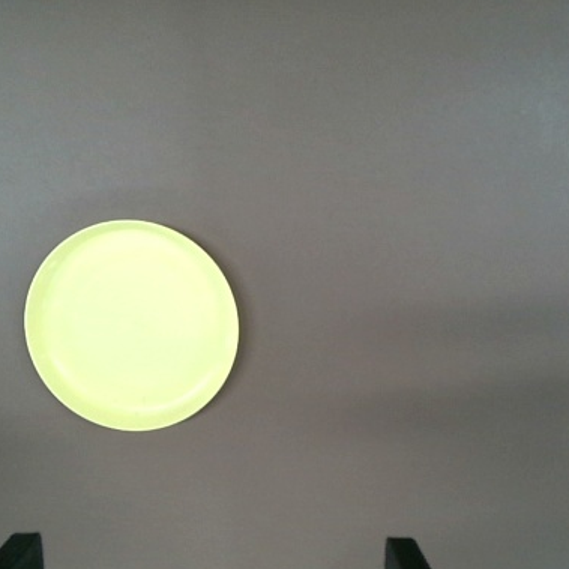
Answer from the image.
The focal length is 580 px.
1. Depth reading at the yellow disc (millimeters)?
517 millimetres
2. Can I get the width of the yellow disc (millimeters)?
190 millimetres
